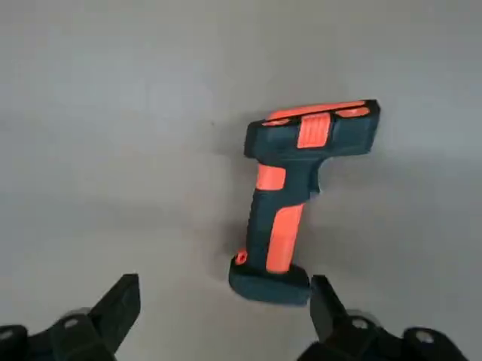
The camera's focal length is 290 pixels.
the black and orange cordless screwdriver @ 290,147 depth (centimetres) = 21.5
